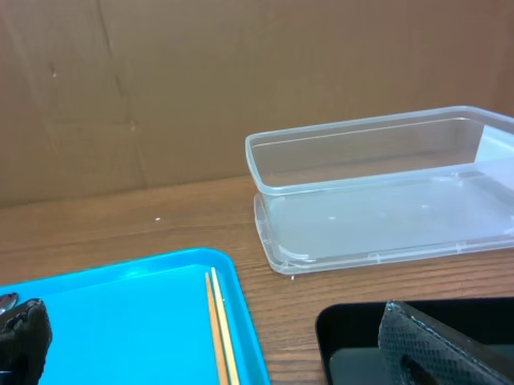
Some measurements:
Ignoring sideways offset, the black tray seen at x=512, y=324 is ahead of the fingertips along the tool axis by 0.12 metres.
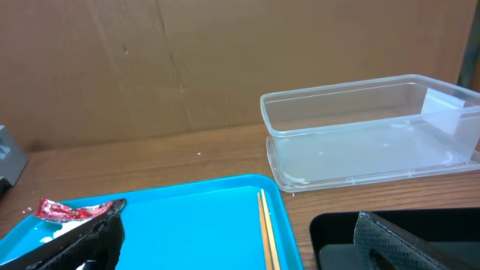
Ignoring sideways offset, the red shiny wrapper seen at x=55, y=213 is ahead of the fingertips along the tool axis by 0.21 metres.
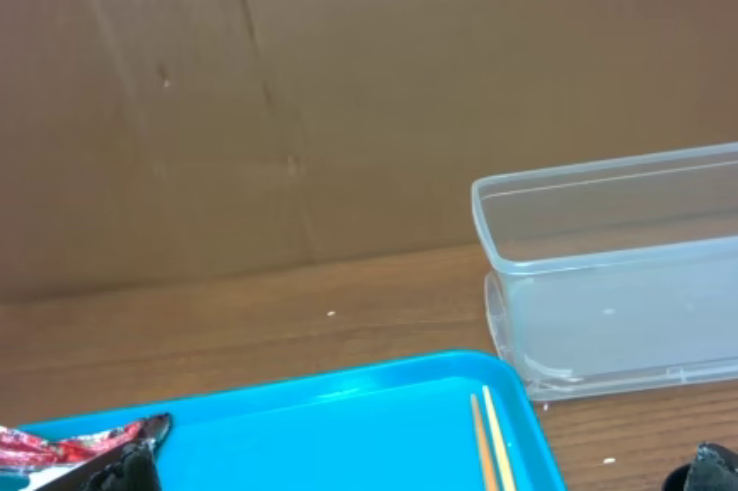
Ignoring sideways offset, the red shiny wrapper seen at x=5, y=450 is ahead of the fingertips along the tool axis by 0.21 metres.
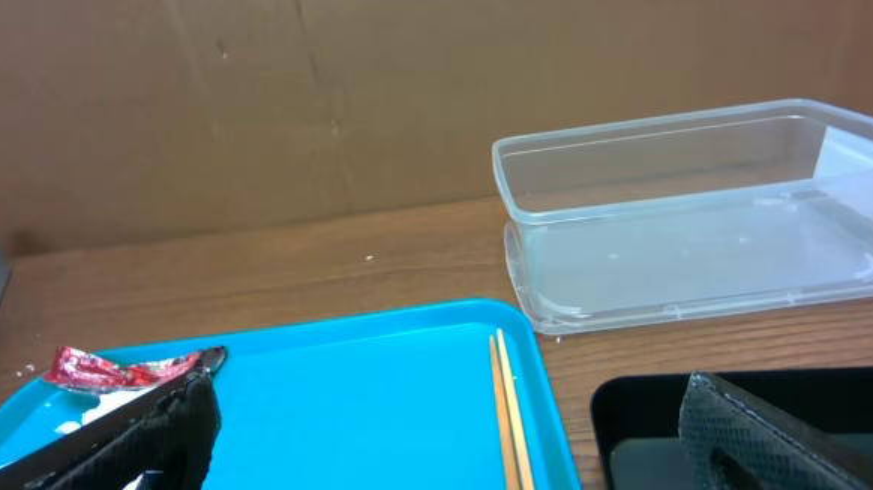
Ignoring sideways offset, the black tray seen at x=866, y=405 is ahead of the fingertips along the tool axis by 0.12 metres.
